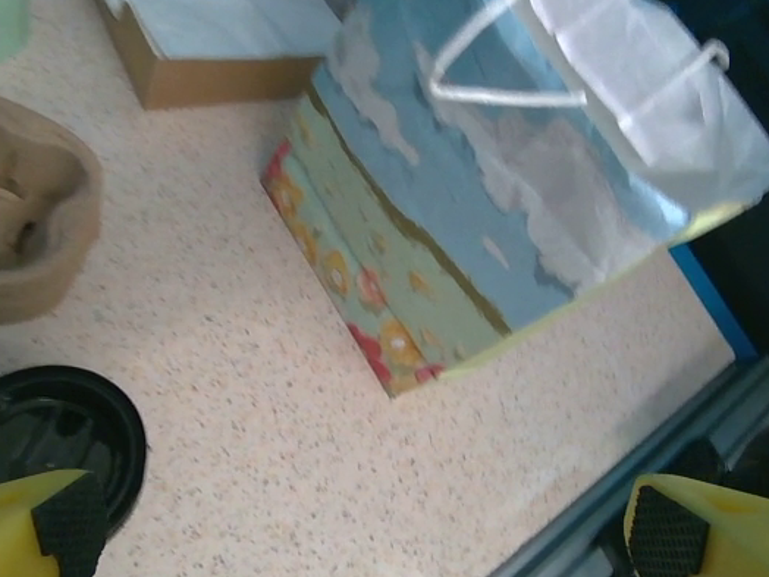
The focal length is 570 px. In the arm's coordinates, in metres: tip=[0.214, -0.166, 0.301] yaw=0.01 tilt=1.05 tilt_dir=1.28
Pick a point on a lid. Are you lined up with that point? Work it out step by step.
Lid: at (38, 447)
Where the gripper would land if lowered vertically: (127, 569)
Error right in the image ≈ -0.058 m
Error up in the image ≈ 0.051 m
Image right, in the arm's axes = (cos(yaw), sin(yaw)) = (cos(0.01), sin(0.01)) = (1.000, 0.010)
Image up, in the arm's axes = (-sin(yaw), cos(yaw)) = (-0.010, 1.000)
Move = error right · image right + error up · image up = -0.058 · (1.000, 0.010) + 0.051 · (-0.010, 1.000) = (-0.059, 0.050) m
Target = tip + move = (0.214, -0.166) + (-0.059, 0.050) = (0.155, -0.116) m
Length of the move = √((-0.059)² + 0.050²) = 0.077 m
Lined up (within 0.02 m)? 0.077 ≥ 0.02, so no
